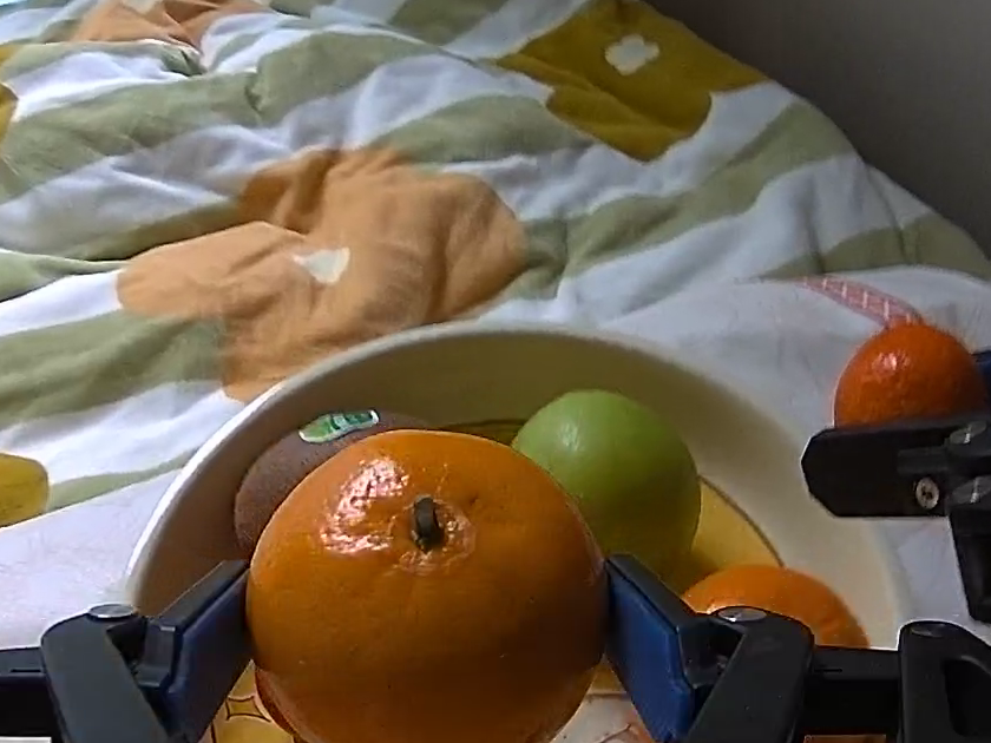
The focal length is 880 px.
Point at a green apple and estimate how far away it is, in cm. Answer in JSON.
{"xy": [616, 455], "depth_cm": 20.8}
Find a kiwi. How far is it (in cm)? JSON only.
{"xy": [295, 445], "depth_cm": 23.0}
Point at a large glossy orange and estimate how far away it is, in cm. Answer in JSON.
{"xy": [426, 593], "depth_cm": 11.9}
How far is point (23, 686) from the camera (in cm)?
9.1
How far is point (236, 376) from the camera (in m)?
0.542
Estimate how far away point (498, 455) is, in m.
0.137
